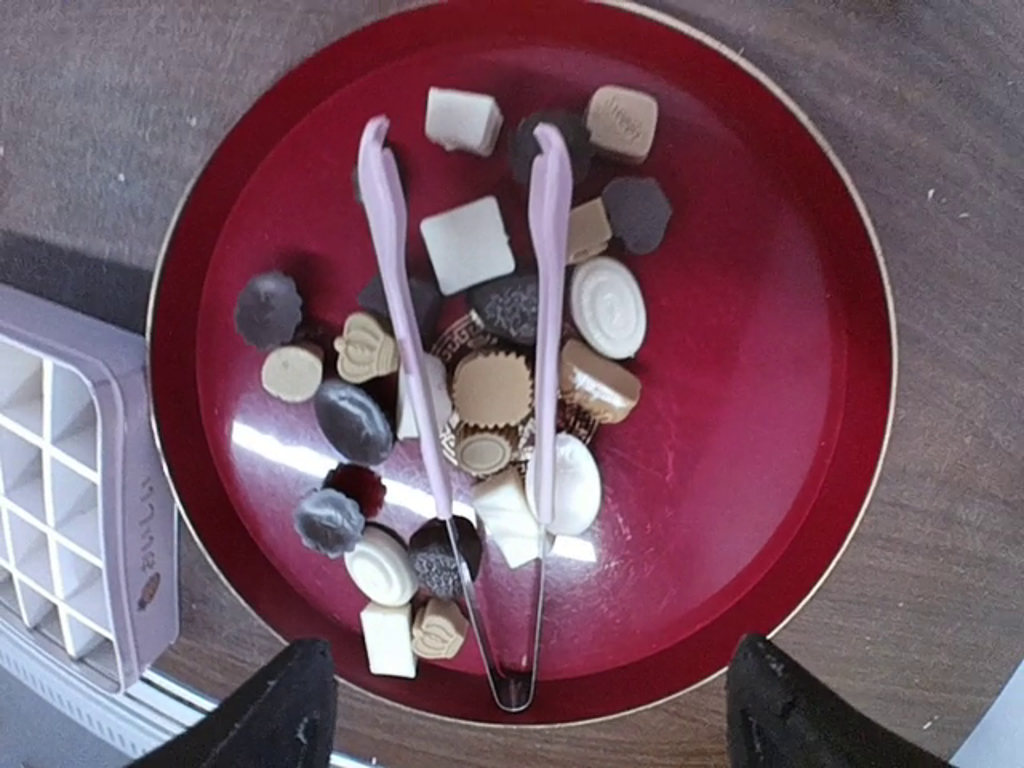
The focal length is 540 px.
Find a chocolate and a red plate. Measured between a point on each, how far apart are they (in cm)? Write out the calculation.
Chocolate: at (349, 416), depth ≈ 19.4 cm
Red plate: at (741, 471), depth ≈ 21.1 cm
Gap in the image plane ≈ 15.7 cm
Depth gap = 21.1 − 19.4 = 1.7 cm
Distance = √(gap in the image plane² + depth gap²) = √(15.7² + 1.7²) = 15.8 cm
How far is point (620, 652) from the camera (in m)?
0.230
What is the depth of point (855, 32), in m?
0.174
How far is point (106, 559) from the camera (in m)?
0.175
